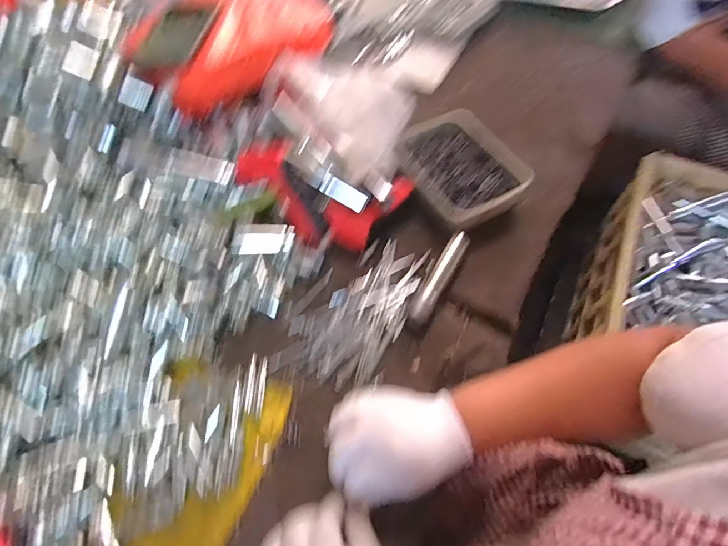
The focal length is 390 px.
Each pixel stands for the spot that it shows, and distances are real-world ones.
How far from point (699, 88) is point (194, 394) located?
3.708 ft

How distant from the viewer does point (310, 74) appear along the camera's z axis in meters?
0.53

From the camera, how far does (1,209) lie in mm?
411

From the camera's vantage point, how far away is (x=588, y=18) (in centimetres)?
80.0

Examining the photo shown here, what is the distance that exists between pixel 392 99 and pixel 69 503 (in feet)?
1.85

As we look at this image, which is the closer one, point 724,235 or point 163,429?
point 163,429

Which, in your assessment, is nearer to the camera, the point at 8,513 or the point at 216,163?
the point at 8,513

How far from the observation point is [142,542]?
0.38 m

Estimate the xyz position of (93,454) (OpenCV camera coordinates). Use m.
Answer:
(-0.276, 0.186, 0.404)

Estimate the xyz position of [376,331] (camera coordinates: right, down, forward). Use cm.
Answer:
(1.4, 6.9, 46.4)

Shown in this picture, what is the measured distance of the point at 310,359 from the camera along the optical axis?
0.46 m

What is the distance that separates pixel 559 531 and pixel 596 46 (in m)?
0.92

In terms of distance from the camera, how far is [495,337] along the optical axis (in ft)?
1.55

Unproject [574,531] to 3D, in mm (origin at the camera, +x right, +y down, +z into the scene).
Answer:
(154, 189, 288)

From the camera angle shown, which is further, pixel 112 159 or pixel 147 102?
pixel 147 102

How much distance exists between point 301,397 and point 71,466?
0.765ft

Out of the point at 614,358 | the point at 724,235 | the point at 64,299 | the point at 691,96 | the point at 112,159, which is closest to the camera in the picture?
the point at 614,358

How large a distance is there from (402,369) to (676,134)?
0.94 meters

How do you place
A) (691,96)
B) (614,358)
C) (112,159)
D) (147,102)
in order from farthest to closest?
1. (691,96)
2. (147,102)
3. (112,159)
4. (614,358)

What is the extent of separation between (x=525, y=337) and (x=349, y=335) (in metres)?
0.76

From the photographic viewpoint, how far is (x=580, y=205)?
1053 mm

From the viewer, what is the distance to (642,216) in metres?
0.72

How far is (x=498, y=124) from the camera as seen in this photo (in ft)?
2.28
